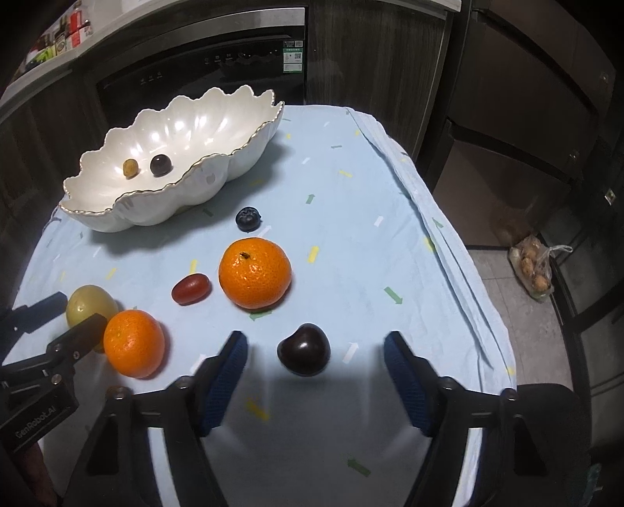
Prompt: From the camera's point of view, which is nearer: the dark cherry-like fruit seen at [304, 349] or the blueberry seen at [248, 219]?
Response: dark cherry-like fruit

